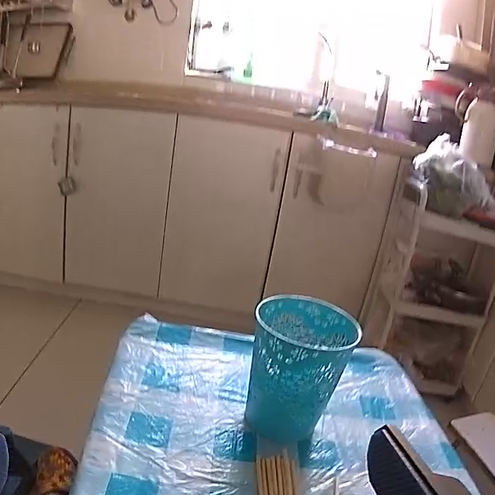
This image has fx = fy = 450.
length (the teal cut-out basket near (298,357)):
19.2 cm
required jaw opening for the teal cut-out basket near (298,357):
11.1 cm
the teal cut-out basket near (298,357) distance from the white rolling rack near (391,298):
93.9 cm
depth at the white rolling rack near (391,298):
127.9 cm
